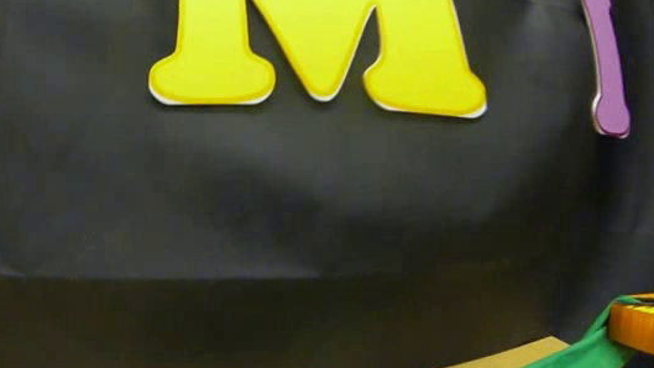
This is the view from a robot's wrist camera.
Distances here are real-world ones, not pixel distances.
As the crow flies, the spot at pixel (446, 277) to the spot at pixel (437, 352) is 11.0 centimetres.
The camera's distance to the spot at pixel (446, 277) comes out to 39.9 centimetres.
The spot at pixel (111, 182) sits 25.7 centimetres from the camera.
